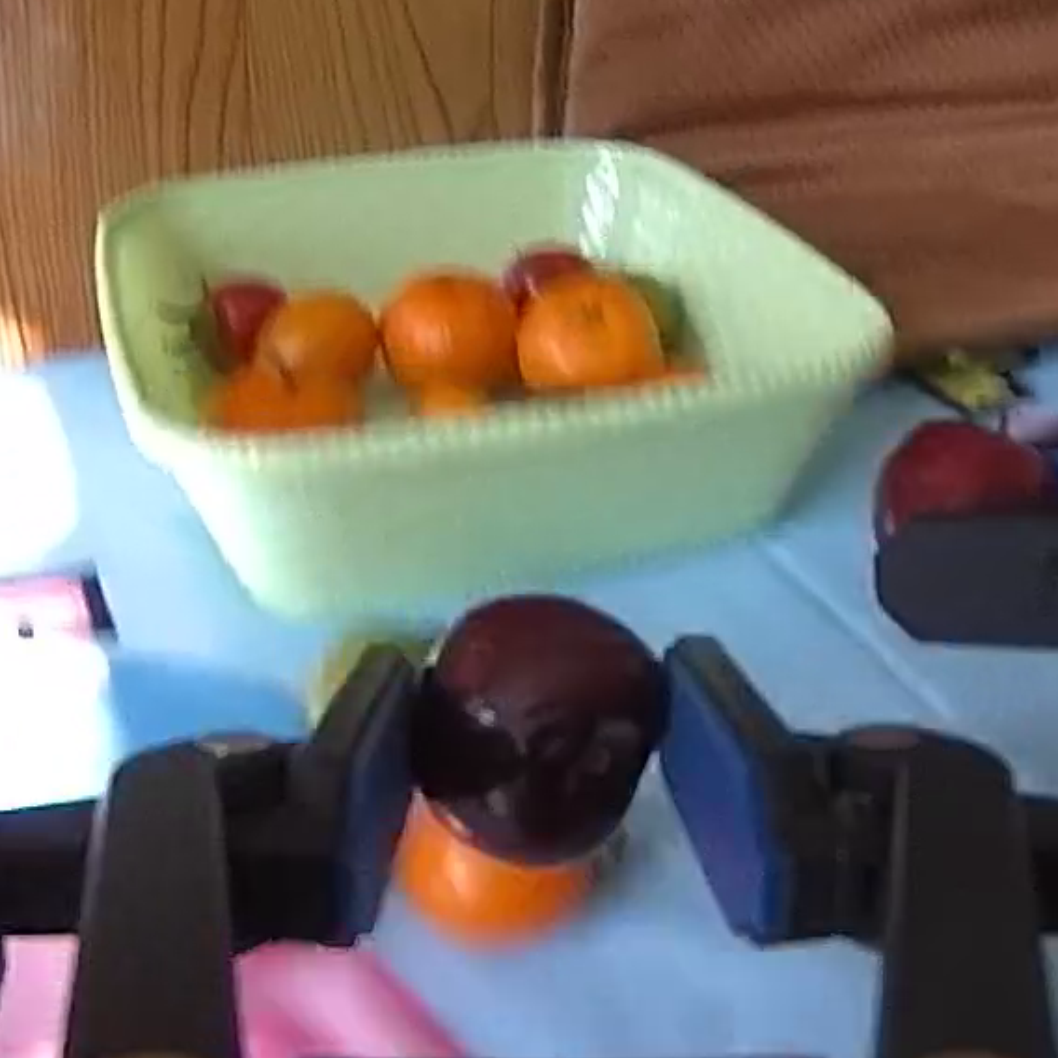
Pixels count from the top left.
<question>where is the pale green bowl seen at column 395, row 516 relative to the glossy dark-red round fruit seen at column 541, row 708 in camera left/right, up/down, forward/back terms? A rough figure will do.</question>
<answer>Left by 3 centimetres, up by 0 centimetres, forward by 14 centimetres</answer>
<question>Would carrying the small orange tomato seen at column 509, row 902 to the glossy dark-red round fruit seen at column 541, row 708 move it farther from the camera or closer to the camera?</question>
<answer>Closer</answer>
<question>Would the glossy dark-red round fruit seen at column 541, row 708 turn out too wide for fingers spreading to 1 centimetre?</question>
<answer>Yes</answer>
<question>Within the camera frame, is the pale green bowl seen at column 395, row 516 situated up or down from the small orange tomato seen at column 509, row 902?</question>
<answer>Up</answer>
